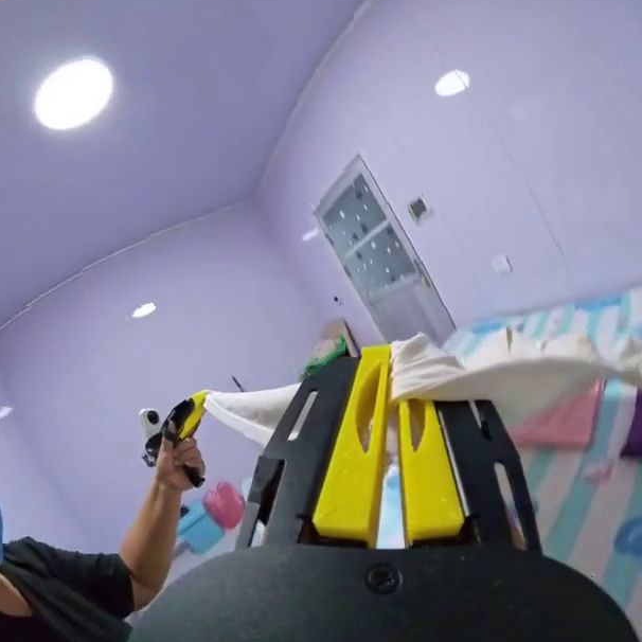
Q: What is the true 3D distance from the point at 452,468 to the point at 309,495? Use centimetres. Say it as you would aloud.
A: Four centimetres.
Q: From this vantage point, how far off is the point at 470,437? Use centimetres. Say it as you would aloud.
A: Seven centimetres.
Q: Give the depth of the point at 529,562 relative to the camera. Use centimetres. Say it as you would aloud.
A: Three centimetres.
Q: Please tell me the depth of the point at 452,468 as seen from the camera. Use centimetres. Say it as you would aloud.
A: Six centimetres.
Q: Given the point at 366,613 and the point at 290,512, return the one closer to the camera.
A: The point at 366,613.
Q: Give me the range from the camera to the point at 475,494. Use centimetres. Say it as you would aloud.
A: Six centimetres.
